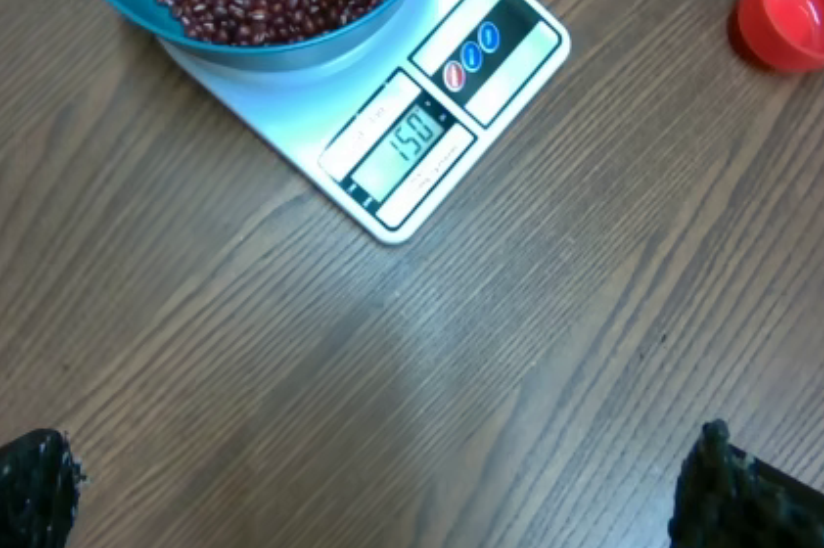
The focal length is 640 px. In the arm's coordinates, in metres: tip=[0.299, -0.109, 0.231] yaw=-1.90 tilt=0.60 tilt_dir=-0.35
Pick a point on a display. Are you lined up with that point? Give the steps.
Display: pixel (408, 141)
Where the gripper would land if lowered vertically: (378, 375)
Gap right in the image ≈ 0.014 m
Gap up in the image ≈ 0.119 m
Image right, in the arm's axes = (cos(yaw), sin(yaw)) = (cos(-1.90), sin(-1.90)) = (-0.323, -0.946)
Image up, in the arm's axes = (-sin(yaw), cos(yaw)) = (0.946, -0.323)
Move = gap right × image right + gap up × image up = 0.014 × (-0.323, -0.946) + 0.119 × (0.946, -0.323) = (0.108, -0.052) m
Target = tip + move = (0.299, -0.109) + (0.108, -0.052) = (0.407, -0.161) m
Length of the move = √(0.108² + (-0.052)²) = 0.120 m
Lined up (within 0.02 m)? 0.120 ≥ 0.02, so no
